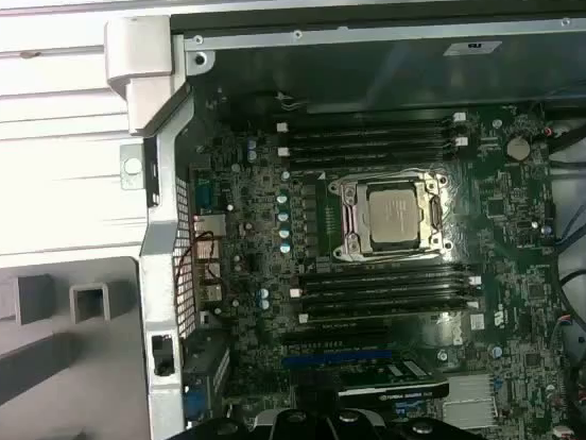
**Question:** what is distance of the surface at 315,289 to the camera
**Answer:** 0.351 meters.

**Question:** Which is at less depth: the surface at 150,102 or the surface at 194,343?
**Answer:** The surface at 150,102.

**Question:** Checking: how far is the surface at 241,84 from my camera right now?
**Answer:** 0.274 meters.

